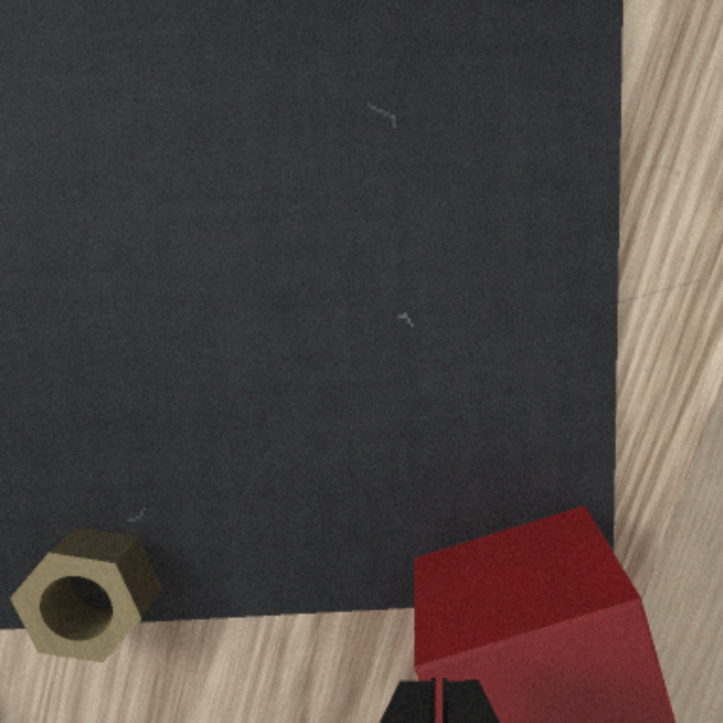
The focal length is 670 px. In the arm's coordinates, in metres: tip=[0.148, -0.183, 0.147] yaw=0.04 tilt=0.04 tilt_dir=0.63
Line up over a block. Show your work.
Block: pixel (539, 626)
Spot straight below the gripper: (431, 550)
Error right in the image ≈ 0.019 m
Error up in the image ≈ 0.006 m (measured parallel to the ground, though from here the point appears below the landing spot)
Image right, in the arm's axes = (cos(yaw), sin(yaw)) = (cos(0.04), sin(0.04)) = (0.999, 0.040)
Image up, in the arm's axes = (-sin(yaw), cos(yaw)) = (-0.040, 0.999)
Move = error right * image right + error up * image up = 0.019 * (0.999, 0.040) + 0.006 * (-0.040, 0.999) = (0.019, 0.007) m
New position = tip + move = (0.148, -0.183) + (0.019, 0.007) = (0.167, -0.176) m
Distance to move = sqrt(0.019^2 + 0.007^2) = 0.02025 m
Lined up before the move (within 0.02 m)? 0.02025 >= 0.02, so no
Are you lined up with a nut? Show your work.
Nut: pixel (76, 618)
Spot straight below the gripper: (431, 550)
Error right in the image ≈ -0.087 m
Error up in the image ≈ -0.013 m
Image right, in the arm's axes = (cos(yaw), sin(yaw)) = (cos(0.04), sin(0.04)) = (0.999, 0.040)
Image up, in the arm's axes = (-sin(yaw), cos(yaw)) = (-0.040, 0.999)
Move = error right * image right + error up * image up = -0.087 * (0.999, 0.040) + (-0.013) * (-0.040, 0.999) = (-0.086, -0.016) m
New position = tip + move = (0.148, -0.183) + (-0.086, -0.016) = (0.062, -0.199) m
Distance to move = sqrt((-0.086)^2 + (-0.016)^2) = 0.087 m
Lined up (within 0.02 m)? 0.087 >= 0.02, so no
